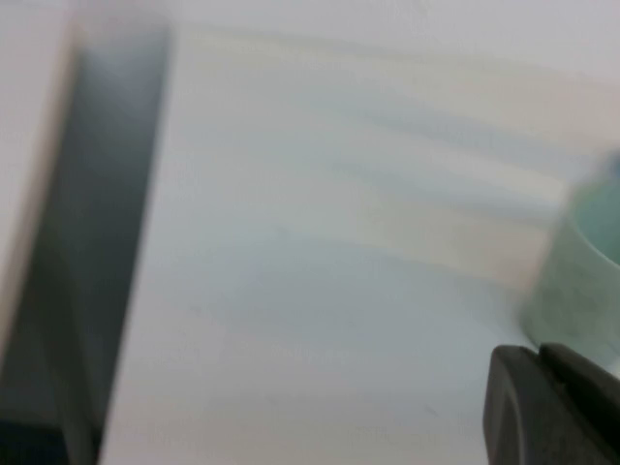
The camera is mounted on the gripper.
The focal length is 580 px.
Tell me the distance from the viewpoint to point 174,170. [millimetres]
Around 415 millimetres.

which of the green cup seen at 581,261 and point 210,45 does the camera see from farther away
Point 210,45 is farther.

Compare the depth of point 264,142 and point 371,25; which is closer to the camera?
Point 264,142 is nearer.

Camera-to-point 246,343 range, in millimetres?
Depth: 319 millimetres.

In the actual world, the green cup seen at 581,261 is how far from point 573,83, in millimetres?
Estimated: 412 millimetres.

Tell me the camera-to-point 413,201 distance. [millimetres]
438 millimetres, roughly.

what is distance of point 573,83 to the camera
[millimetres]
It's roughly 632 millimetres from the lens.

